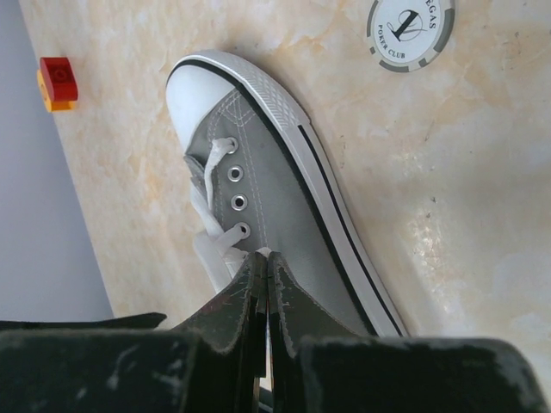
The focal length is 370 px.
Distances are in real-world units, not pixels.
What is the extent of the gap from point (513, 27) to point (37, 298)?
0.793 m

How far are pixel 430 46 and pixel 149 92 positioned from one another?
0.287 m

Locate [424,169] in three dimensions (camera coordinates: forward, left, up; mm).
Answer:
(175, -70, 17)

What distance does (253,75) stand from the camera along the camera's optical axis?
8.57 inches

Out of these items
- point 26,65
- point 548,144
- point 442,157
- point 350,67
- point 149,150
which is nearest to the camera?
point 548,144

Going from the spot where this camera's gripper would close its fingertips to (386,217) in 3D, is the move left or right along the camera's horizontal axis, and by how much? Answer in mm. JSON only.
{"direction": "right", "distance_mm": 63}

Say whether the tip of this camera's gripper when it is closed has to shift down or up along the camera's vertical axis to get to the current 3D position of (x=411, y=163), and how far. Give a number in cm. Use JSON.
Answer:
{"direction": "up", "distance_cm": 4.2}

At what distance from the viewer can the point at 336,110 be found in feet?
0.670

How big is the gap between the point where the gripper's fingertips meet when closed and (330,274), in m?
0.064

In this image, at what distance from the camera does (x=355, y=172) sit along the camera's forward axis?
205mm

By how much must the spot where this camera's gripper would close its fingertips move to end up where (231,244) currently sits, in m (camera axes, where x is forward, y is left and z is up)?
(0.063, 0.022, 0.000)

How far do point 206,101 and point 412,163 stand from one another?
0.405ft

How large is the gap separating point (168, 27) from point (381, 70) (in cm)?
21.2

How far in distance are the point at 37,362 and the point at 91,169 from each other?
0.609m

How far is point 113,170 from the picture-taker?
504mm

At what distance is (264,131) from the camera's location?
203mm

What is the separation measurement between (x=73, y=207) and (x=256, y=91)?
0.649 meters

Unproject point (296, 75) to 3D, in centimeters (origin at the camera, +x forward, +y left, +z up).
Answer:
(21.9, -1.2, 7.7)

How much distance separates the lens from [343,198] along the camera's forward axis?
216 millimetres

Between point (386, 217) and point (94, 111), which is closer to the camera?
point (386, 217)

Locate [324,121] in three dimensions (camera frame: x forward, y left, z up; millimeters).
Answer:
(212, -28, 48)

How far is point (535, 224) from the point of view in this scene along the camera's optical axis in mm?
145

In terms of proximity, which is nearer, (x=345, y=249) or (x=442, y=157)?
(x=442, y=157)

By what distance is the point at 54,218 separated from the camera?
708 millimetres

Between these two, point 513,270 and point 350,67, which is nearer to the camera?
point 513,270

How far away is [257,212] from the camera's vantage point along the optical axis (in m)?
0.210

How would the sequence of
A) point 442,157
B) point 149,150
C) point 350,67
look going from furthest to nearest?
point 149,150, point 350,67, point 442,157
